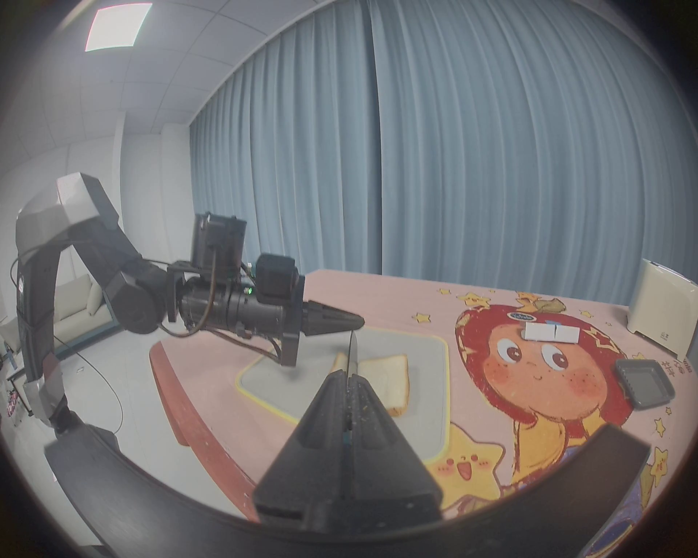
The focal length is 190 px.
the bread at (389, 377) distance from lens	19.8cm.
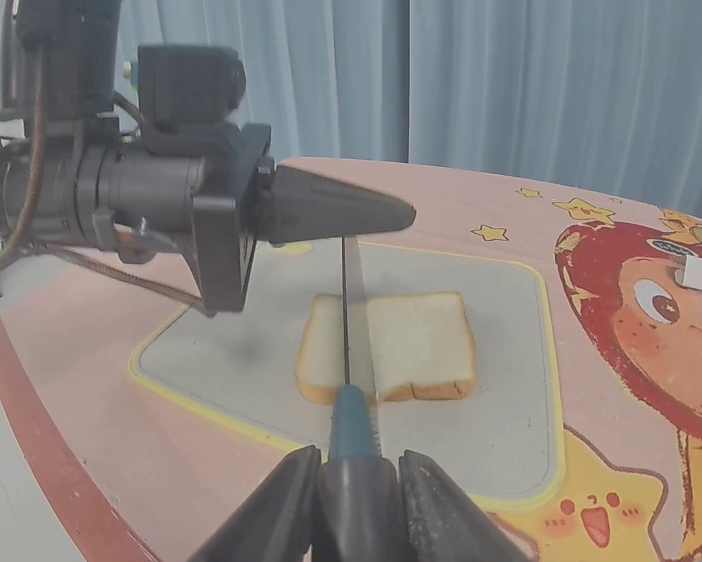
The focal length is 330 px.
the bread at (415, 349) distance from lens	17.2cm.
